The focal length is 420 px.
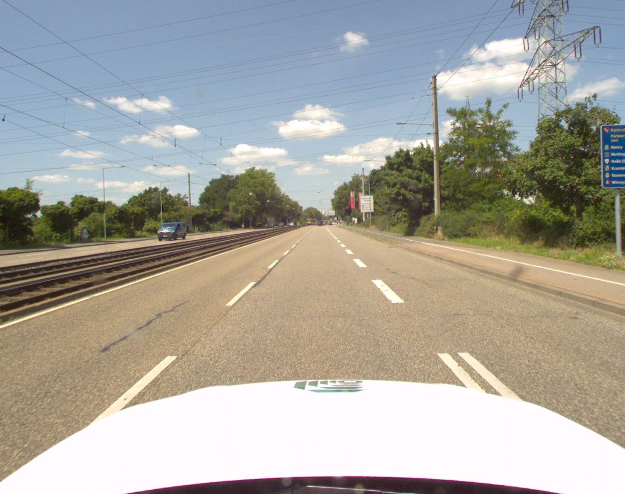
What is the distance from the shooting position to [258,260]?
17.1 metres

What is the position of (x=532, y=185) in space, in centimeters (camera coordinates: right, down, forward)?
(820, -224, 1529)

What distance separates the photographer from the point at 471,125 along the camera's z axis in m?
27.1

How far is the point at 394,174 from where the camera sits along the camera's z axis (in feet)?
116

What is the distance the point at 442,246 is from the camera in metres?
21.2

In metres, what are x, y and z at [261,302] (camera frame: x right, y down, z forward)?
(-0.94, 1.03, 8.10)

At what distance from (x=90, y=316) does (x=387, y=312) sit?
197 inches

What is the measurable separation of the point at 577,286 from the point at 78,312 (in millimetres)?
9610

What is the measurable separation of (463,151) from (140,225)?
205 feet

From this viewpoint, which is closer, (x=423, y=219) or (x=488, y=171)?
(x=488, y=171)

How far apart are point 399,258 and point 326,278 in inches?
254

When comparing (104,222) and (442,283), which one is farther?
(104,222)

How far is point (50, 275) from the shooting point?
13644mm

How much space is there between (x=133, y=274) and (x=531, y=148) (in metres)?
16.0

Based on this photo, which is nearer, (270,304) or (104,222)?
(270,304)

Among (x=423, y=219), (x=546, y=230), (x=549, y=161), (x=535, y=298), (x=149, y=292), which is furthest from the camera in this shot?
(x=423, y=219)

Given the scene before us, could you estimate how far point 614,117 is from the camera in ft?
47.6

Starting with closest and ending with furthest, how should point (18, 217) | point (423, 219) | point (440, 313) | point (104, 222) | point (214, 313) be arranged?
point (440, 313), point (214, 313), point (423, 219), point (18, 217), point (104, 222)

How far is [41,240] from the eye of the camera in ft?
148

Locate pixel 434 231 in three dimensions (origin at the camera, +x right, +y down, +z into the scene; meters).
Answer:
(8.64, -1.10, 29.26)

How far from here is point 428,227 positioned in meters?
29.5

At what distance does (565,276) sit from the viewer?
10019mm

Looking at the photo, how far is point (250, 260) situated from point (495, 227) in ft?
44.3
